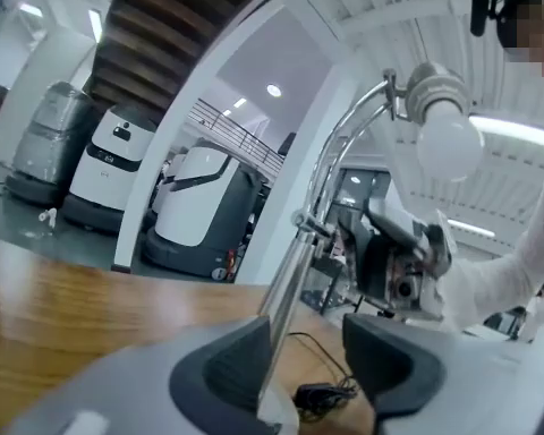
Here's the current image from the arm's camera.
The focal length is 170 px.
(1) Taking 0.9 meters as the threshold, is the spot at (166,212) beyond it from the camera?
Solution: Yes
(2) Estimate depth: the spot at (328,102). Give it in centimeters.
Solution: 114.3 centimeters
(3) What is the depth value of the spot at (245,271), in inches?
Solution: 47.3 inches
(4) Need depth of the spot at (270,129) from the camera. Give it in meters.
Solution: 6.556 meters
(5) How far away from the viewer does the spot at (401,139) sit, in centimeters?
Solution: 187.8 centimeters
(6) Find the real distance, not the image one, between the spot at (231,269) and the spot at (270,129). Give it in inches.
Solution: 255.9 inches
